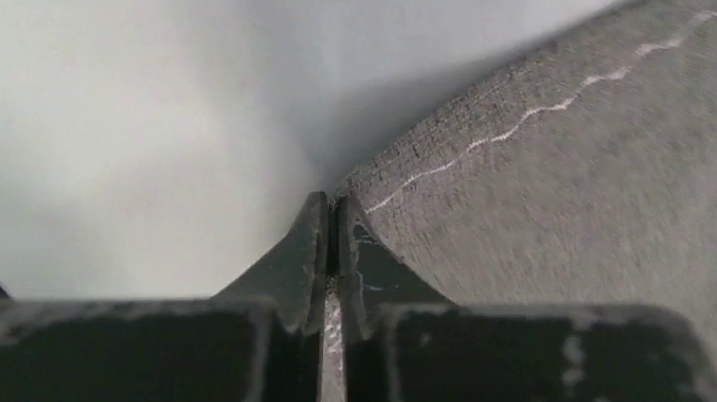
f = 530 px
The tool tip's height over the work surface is 1.7 centimeters.
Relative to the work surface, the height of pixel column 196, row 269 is 0.0 centimeters.
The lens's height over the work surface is 13.3 centimeters.
